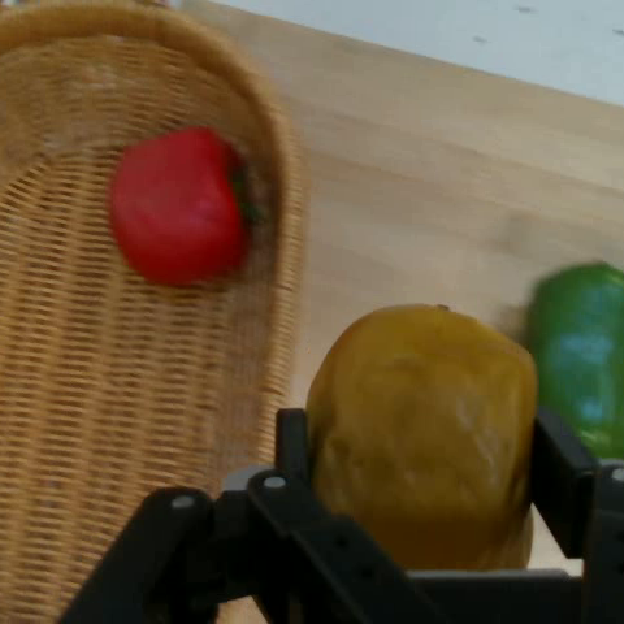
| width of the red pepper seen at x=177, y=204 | 2.8 inches |
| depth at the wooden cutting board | 15.8 inches |
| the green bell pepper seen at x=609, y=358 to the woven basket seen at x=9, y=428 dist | 11.3 inches |
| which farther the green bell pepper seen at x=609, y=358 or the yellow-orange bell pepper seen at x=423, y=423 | The green bell pepper |
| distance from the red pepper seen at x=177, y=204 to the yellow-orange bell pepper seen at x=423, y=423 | 8.7 inches |
